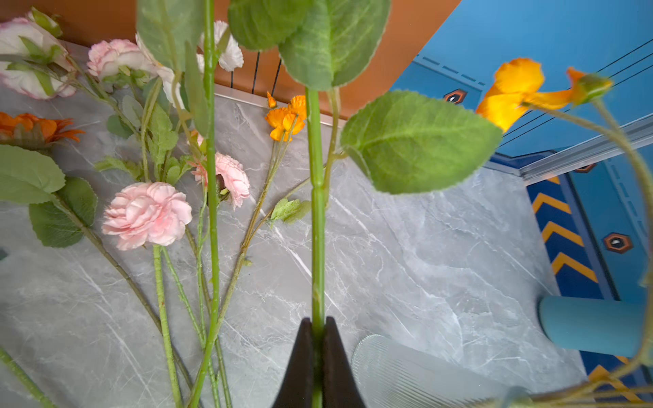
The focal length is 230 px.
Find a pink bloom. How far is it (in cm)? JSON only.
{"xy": [148, 211], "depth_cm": 22.9}
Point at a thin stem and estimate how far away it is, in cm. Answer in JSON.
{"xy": [166, 349], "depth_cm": 25.6}
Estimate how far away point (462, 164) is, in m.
0.07
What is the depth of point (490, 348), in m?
0.44
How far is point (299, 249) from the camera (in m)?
0.36
